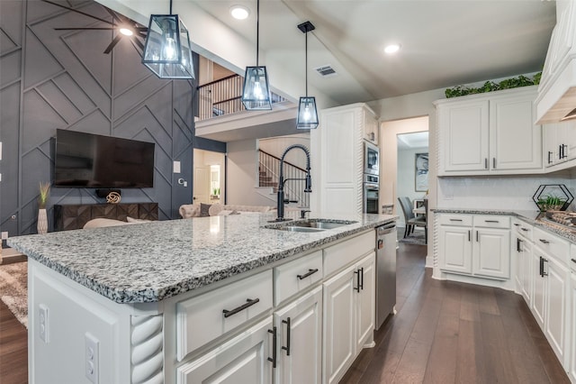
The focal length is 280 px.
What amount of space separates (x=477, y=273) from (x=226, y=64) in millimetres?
3706

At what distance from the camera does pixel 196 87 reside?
7.21 metres

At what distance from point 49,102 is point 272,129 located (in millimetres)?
4032

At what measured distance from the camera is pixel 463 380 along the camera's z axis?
1.66 metres

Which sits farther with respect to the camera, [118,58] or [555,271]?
[118,58]

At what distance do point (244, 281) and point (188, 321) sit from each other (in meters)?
0.22

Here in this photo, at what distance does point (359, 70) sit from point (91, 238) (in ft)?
11.5

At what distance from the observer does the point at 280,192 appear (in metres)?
2.15

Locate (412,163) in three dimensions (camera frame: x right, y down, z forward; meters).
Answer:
(4.00, -0.91, 9.02)

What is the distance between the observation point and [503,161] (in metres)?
3.44

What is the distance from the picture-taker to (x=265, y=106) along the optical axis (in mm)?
2443

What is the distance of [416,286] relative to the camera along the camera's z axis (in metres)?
3.40

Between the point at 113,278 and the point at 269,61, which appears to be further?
the point at 269,61

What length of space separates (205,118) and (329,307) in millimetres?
6762

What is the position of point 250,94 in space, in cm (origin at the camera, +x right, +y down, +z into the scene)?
(-30, -77, 223)

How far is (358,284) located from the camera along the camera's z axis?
175cm

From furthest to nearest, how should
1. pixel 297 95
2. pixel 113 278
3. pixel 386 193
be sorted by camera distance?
pixel 386 193
pixel 297 95
pixel 113 278

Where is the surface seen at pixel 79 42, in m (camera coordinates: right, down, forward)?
(-3.68, -2.63, 4.97)

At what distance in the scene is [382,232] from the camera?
2213mm

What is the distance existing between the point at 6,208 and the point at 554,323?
255 inches

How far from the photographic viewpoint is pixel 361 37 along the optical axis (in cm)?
288

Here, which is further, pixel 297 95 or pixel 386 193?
pixel 386 193

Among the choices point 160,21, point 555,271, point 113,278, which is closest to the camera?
point 113,278
